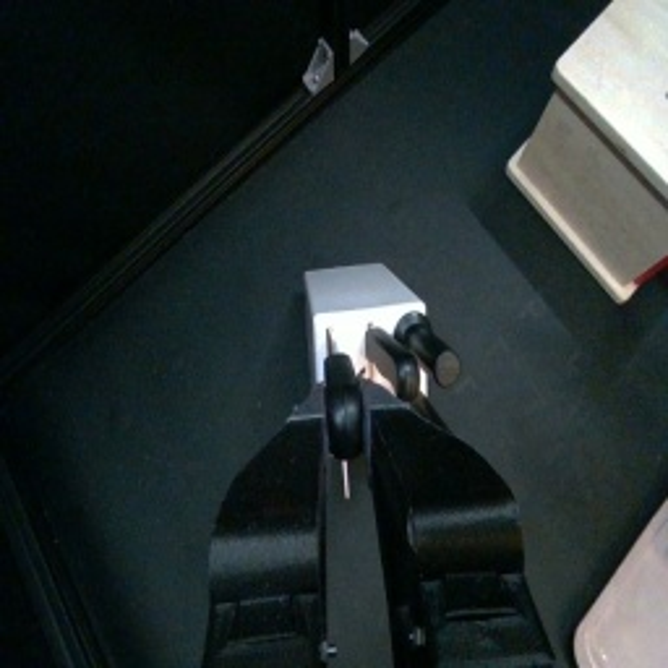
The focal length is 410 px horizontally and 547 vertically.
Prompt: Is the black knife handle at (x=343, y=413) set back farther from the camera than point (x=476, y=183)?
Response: Nope.

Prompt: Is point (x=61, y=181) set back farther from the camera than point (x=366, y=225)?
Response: Nope.

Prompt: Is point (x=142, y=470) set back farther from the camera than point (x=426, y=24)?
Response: Nope.

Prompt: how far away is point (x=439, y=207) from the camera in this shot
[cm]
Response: 39.9 cm.

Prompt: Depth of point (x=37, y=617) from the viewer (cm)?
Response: 31.7 cm.

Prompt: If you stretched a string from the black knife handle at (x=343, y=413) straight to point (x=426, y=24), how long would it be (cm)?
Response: 43.3 cm.

